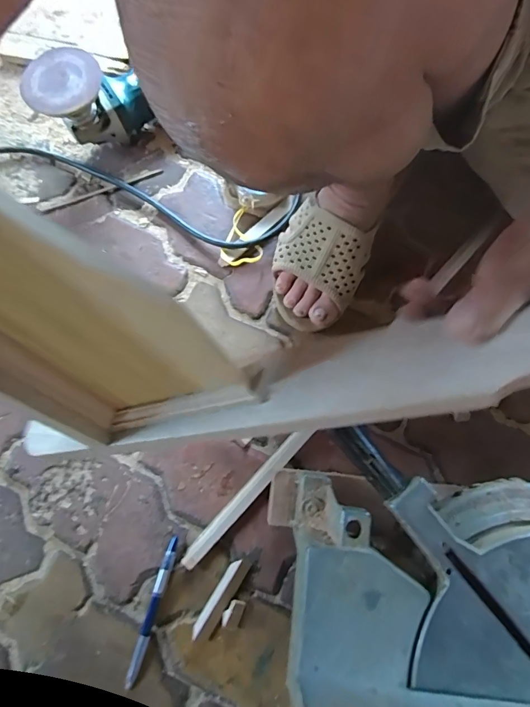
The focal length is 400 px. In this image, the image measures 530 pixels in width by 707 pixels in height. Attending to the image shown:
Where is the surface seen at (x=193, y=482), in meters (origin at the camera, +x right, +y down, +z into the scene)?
(-0.083, 0.149, 0.465)

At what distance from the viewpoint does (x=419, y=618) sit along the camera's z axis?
1.082ft

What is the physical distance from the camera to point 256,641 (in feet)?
1.394

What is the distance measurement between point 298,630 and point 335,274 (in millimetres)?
354

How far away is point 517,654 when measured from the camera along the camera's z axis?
328 millimetres

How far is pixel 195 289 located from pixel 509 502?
41.7 cm

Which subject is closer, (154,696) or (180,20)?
(180,20)

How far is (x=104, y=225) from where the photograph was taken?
1.784 ft

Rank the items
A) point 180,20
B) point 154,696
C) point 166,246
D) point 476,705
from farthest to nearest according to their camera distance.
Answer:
point 166,246 > point 154,696 > point 476,705 > point 180,20

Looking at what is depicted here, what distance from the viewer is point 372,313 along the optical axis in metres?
0.517

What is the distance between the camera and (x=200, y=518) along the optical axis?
45.6 centimetres

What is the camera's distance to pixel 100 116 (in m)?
0.517

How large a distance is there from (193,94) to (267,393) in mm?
211

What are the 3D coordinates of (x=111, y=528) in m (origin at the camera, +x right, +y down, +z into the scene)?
(-0.174, 0.199, 0.455)

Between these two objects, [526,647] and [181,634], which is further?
[181,634]

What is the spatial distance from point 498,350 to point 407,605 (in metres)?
0.225

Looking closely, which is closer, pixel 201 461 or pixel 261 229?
pixel 201 461

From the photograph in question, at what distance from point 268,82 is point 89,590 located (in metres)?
0.512

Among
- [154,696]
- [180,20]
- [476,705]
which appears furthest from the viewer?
[154,696]

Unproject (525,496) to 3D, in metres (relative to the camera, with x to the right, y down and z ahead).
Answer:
(0.246, 0.135, 0.379)

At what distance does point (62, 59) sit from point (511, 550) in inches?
27.44

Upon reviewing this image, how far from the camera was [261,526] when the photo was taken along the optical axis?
45.6 centimetres

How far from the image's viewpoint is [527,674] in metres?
0.324
